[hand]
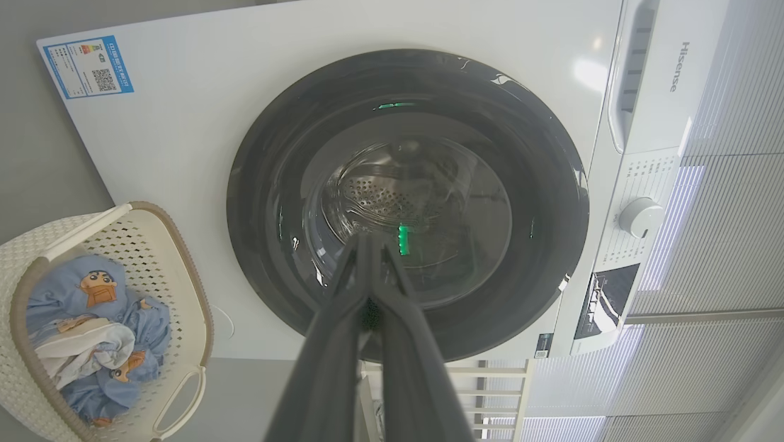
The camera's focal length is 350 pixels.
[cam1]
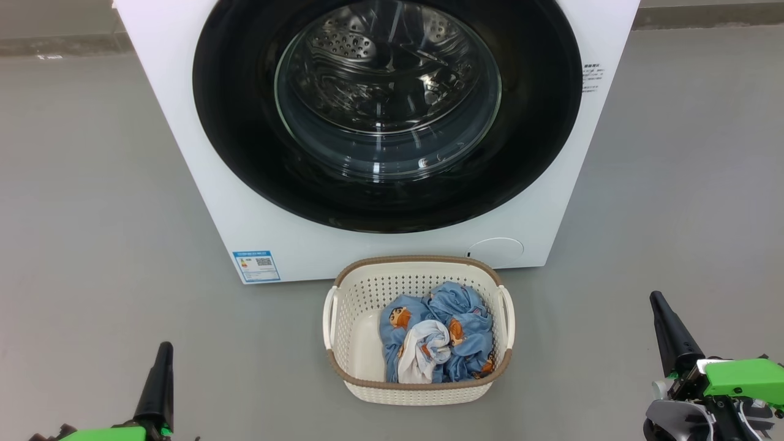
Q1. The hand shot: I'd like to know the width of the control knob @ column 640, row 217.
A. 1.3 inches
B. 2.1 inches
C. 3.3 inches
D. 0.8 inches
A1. B. 2.1 inches

